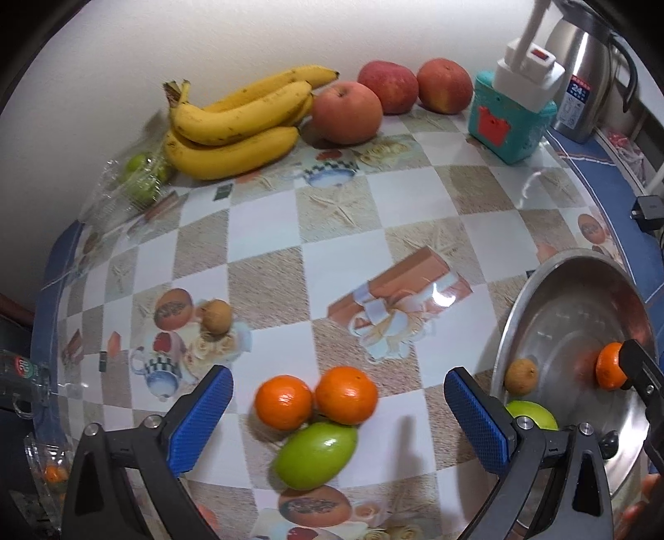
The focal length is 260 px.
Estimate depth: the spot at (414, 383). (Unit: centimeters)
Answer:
Depth: 15.6 cm.
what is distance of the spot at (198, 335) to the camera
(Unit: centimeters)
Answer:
Looks like 18.9 cm.
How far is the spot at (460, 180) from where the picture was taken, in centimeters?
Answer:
Maybe 20.3 cm.
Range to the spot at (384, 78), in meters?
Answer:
The camera is 0.209 m from the spot at (384, 78).
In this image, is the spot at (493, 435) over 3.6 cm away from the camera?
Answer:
Yes
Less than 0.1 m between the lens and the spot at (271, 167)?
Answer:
No
